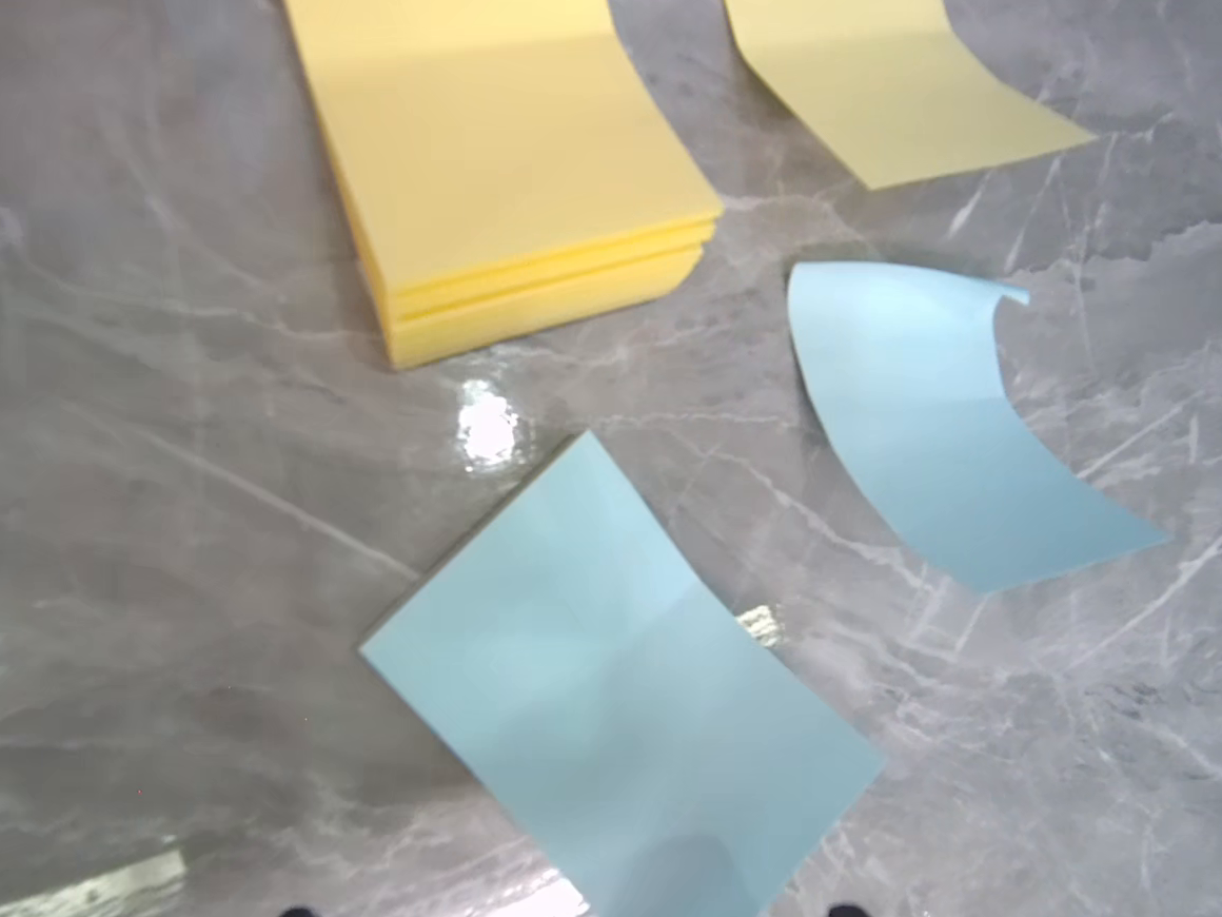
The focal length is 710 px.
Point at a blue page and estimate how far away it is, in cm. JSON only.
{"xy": [637, 729], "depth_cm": 12.6}
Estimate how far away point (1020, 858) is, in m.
0.169
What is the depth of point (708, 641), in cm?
13.0
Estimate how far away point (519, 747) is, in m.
0.123
